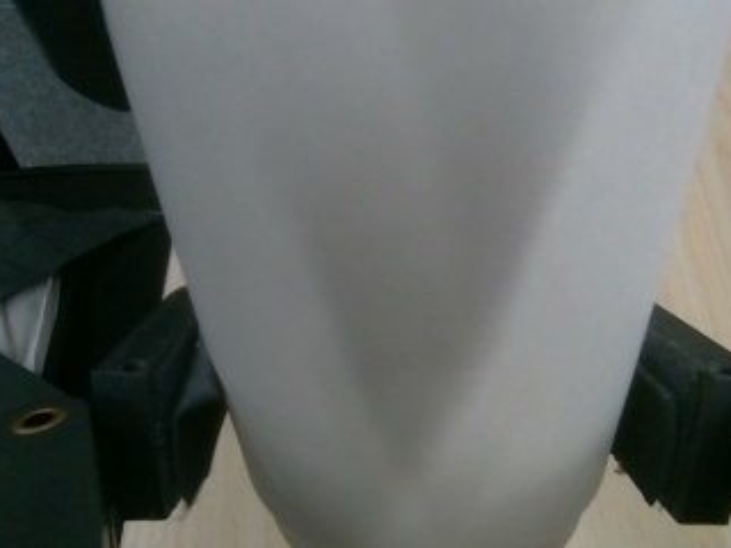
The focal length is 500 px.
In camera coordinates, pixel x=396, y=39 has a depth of 0.04 meters.
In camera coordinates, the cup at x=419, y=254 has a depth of 0.05 meters.
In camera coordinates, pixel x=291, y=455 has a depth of 0.07 meters.
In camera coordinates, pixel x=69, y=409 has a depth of 0.06 meters.
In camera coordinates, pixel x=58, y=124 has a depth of 0.93 meters.
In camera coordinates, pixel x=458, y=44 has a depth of 0.04 meters.
